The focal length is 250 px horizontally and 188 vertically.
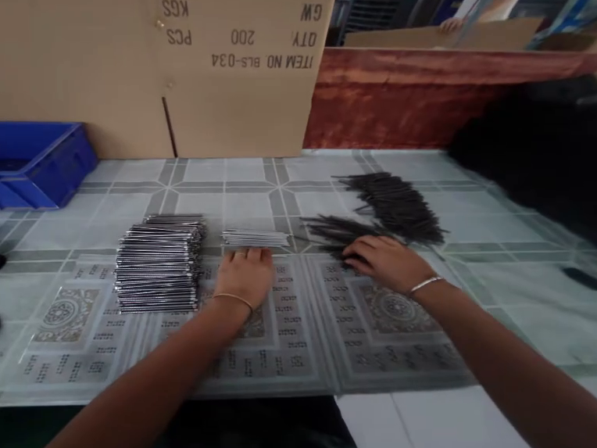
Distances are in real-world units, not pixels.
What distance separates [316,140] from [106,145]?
0.58m

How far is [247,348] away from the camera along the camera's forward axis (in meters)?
0.32

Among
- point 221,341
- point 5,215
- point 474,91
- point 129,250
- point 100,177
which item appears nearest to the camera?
point 221,341

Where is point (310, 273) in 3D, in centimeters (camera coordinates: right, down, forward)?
(1.8, 11.2, 43.3)

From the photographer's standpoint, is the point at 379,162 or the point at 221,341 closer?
the point at 221,341

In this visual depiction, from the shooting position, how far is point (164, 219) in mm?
452

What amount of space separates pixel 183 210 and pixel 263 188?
0.20 metres

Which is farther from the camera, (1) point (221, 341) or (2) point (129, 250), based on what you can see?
(2) point (129, 250)

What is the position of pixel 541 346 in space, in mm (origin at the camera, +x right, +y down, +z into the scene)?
(333, 230, 428)

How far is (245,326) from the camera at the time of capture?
33.9 centimetres

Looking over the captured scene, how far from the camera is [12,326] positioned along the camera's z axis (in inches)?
10.30

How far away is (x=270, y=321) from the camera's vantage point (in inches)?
13.96

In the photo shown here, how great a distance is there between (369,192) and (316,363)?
18.09 inches

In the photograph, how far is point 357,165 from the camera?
2.469 feet

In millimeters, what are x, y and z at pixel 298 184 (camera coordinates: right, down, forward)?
(-4, -131, 631)

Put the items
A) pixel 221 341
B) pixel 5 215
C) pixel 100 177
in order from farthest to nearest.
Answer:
pixel 100 177 > pixel 5 215 > pixel 221 341

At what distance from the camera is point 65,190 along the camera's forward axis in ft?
1.45

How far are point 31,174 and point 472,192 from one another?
96.6 cm

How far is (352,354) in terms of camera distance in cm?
34.7

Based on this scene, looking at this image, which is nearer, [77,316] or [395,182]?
[77,316]

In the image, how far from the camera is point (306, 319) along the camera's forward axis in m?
0.37

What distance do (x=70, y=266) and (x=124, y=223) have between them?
139 millimetres

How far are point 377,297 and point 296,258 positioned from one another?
14.8 cm
